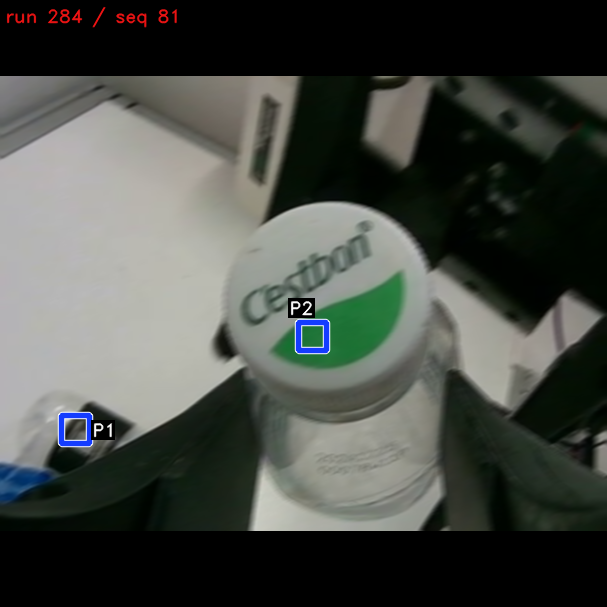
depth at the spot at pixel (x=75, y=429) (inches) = 19.4
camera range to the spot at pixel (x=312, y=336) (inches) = 3.4
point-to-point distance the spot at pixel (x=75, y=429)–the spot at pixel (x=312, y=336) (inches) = 18.0
